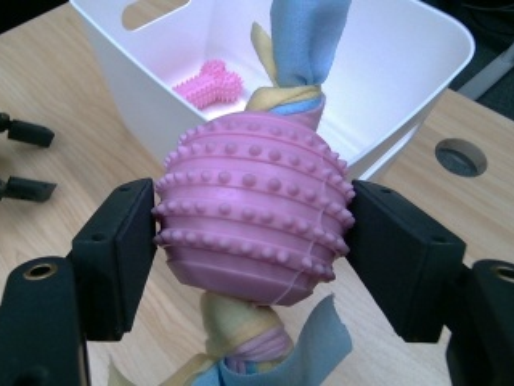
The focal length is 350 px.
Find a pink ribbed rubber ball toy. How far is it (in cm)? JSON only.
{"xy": [254, 188], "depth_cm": 7.9}
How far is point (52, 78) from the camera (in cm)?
43.2
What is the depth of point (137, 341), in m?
0.269
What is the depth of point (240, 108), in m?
0.387
